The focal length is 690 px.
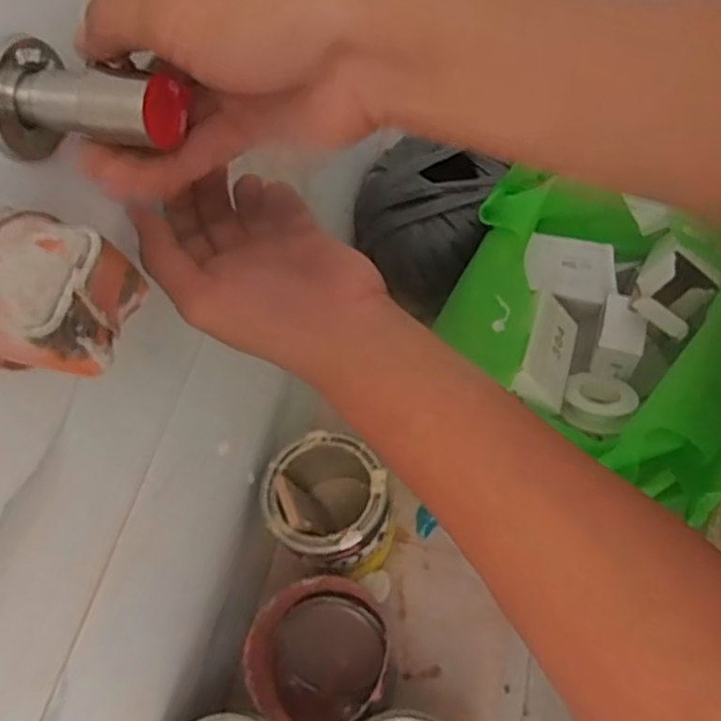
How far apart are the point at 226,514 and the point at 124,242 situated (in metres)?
0.291

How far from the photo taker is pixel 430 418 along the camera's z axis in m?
0.315

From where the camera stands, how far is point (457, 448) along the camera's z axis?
0.308 meters

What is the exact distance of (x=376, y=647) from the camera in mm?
583

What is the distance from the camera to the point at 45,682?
14.83 inches

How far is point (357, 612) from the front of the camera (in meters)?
0.582

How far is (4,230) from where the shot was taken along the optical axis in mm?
269

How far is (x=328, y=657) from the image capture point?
60.1 centimetres

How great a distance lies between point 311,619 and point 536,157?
0.458 metres

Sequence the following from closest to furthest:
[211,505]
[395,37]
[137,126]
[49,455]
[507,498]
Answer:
1. [395,37]
2. [137,126]
3. [507,498]
4. [49,455]
5. [211,505]

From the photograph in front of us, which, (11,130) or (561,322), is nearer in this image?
(11,130)

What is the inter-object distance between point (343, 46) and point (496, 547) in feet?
0.671

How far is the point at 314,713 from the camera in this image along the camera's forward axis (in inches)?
24.36

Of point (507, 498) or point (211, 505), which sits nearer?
point (507, 498)

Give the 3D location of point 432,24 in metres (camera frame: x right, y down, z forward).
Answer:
(0.024, -0.110, 0.222)

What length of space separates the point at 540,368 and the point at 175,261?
0.337 meters

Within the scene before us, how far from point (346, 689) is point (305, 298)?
40.8cm

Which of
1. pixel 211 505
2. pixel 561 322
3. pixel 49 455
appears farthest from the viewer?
pixel 561 322

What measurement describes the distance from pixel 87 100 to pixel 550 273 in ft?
1.584

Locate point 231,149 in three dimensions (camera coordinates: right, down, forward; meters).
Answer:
(-0.053, -0.087, 0.285)

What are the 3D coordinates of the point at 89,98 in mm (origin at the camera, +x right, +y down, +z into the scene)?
(-102, -99, 263)

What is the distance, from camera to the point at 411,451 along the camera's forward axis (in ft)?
1.043

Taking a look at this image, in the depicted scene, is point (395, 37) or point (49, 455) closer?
point (395, 37)
